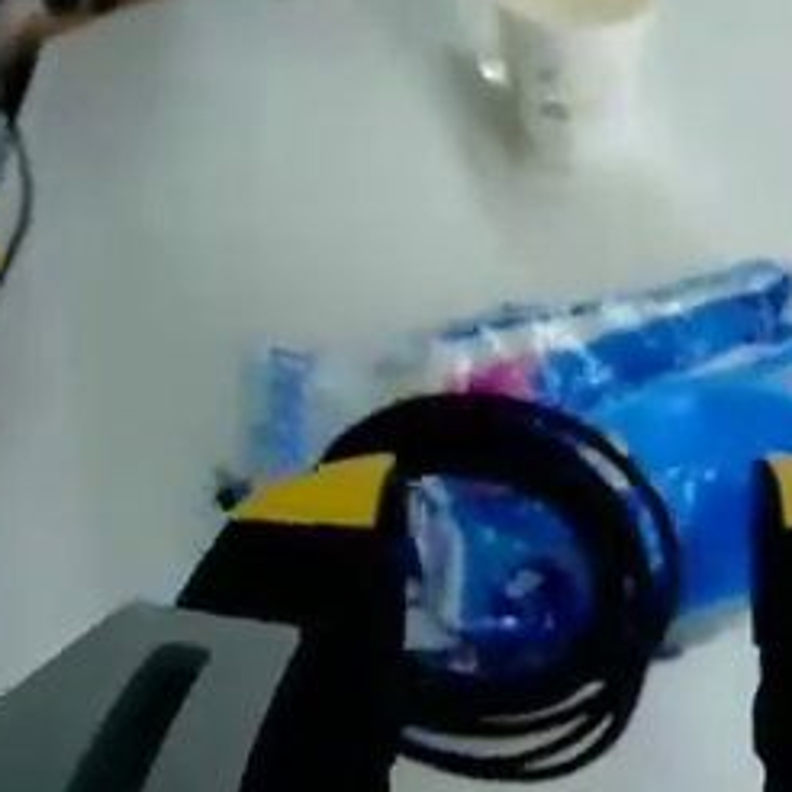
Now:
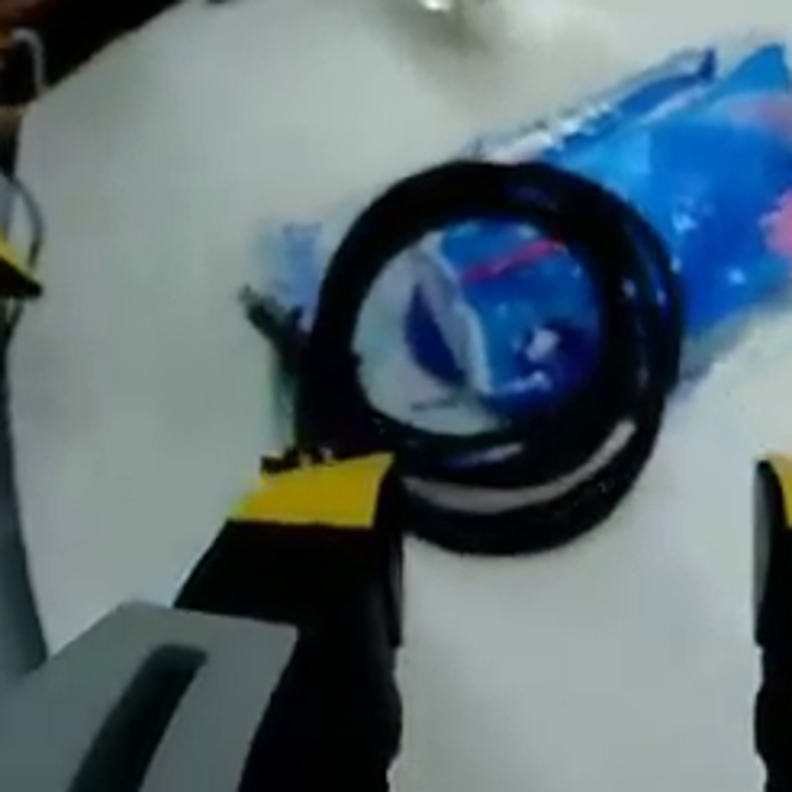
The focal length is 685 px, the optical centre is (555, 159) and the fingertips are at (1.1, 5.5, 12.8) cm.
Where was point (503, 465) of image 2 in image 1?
[474, 696]
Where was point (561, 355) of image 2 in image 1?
[544, 600]
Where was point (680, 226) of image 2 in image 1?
[696, 493]
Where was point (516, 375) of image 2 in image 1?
[492, 612]
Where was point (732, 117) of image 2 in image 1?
[788, 389]
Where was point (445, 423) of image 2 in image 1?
[417, 633]
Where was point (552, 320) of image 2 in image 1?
[540, 559]
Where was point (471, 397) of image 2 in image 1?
[441, 624]
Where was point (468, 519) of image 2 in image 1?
[435, 751]
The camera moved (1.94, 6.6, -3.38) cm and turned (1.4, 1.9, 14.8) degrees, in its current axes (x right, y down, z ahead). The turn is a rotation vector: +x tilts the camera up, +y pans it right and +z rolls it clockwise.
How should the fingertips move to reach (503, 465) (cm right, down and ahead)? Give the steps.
Match in image 1: (474, 696)
Lens distortion: too large to triangulate
Depth by eye ≈ 16.7 cm
Right of the camera ≈ -1.4 cm
Down from the camera ≈ 8.0 cm
Offset = (right, down, depth) - fingertips = (-1.4, 8.0, 16.7) - (1.1, 5.5, 12.8) = (-2.5, 2.5, 3.9) cm
Is that point where the fingertips would close? no
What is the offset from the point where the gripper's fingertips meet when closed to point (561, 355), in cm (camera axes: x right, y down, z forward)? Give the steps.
Match in image 1: (544, 600)
Lens distortion: too large to triangulate
Depth by eye ≈ 19.0 cm
Right of the camera ≈ 0.2 cm
Down from the camera ≈ 5.6 cm
Offset = (right, down, depth) - fingertips = (0.2, 5.6, 19.0) - (1.1, 5.5, 12.8) = (-0.9, 0.1, 6.2) cm
Is that point where the fingertips would close? no
